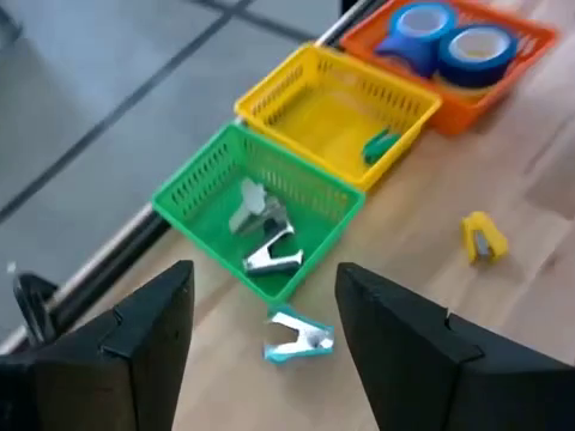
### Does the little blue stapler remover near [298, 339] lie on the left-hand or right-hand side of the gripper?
right

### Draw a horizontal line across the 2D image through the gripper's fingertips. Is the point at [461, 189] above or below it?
above

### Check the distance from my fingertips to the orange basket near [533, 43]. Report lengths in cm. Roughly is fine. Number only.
39

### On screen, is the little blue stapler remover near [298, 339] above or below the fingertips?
below

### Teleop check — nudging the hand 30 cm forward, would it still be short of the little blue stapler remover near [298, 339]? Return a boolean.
false

